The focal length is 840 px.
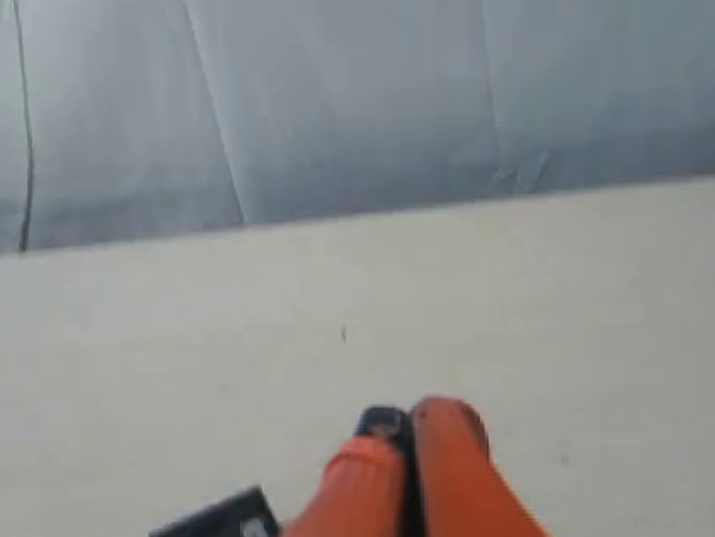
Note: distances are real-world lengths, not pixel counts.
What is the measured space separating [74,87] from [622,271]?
49.2 centimetres

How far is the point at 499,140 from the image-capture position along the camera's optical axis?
726mm

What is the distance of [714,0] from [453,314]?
13.44 inches

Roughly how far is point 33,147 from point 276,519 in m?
0.503

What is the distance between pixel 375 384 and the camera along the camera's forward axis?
0.498 metres

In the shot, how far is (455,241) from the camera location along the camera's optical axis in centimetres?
64.2

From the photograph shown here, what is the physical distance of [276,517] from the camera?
1.366 ft

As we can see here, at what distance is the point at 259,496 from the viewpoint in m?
0.395

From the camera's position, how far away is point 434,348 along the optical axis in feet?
1.701

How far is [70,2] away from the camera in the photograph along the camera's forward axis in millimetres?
710

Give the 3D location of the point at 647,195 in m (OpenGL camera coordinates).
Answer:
(0.233, 0.059, -0.658)

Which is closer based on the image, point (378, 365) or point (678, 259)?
point (378, 365)

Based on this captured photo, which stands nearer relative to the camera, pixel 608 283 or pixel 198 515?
pixel 198 515

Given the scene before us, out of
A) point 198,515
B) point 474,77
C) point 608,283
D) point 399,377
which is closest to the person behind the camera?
point 198,515

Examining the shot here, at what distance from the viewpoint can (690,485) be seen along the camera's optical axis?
0.386 m

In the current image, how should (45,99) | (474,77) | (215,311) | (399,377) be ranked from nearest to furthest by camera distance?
(399,377), (215,311), (474,77), (45,99)

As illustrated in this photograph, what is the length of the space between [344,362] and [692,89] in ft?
1.279

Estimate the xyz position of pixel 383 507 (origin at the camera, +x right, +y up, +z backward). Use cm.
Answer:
(0.3, -2.5, -8.9)

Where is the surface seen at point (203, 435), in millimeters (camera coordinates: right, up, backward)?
(-86, -94, -484)

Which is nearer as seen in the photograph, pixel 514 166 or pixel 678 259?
pixel 678 259

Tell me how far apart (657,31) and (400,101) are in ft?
0.719

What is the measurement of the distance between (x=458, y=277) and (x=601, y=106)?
0.225m

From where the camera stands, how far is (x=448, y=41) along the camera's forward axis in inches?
27.13
